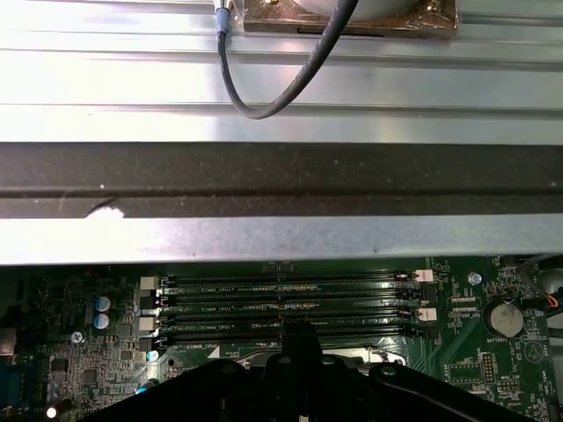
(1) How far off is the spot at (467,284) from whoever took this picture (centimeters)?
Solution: 21.2cm
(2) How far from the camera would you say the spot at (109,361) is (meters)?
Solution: 0.189m
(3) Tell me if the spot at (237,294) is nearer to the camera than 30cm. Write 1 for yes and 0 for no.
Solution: 1
